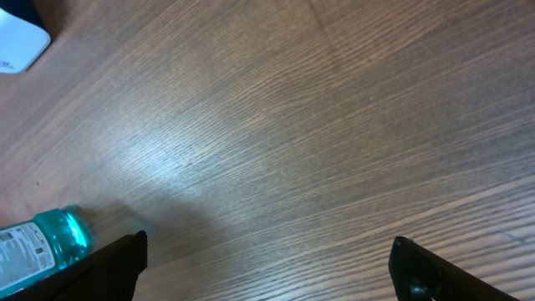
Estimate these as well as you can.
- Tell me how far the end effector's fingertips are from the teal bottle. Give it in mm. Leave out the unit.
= 319
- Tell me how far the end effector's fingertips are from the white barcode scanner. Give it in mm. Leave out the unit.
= 378
